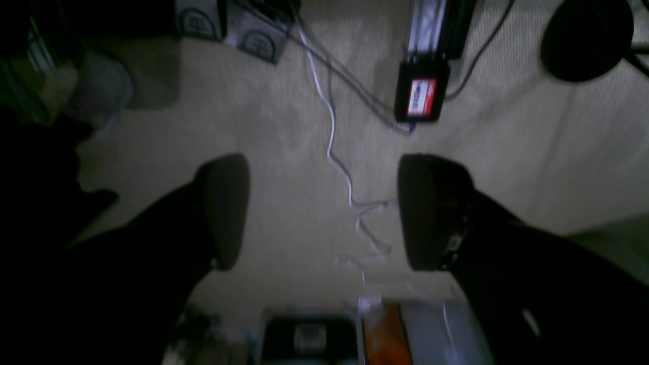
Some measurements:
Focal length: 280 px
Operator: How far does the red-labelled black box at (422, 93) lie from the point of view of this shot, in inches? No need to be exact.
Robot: Around 24in.
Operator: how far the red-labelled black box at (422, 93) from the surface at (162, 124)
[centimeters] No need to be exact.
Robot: It's about 68cm.
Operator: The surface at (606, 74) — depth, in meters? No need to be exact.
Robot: Looks like 0.63m.
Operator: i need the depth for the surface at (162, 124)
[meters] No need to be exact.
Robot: I'd estimate 0.75m.
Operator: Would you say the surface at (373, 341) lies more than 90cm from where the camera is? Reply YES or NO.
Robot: YES
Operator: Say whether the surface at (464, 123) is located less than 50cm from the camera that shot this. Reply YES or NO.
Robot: NO
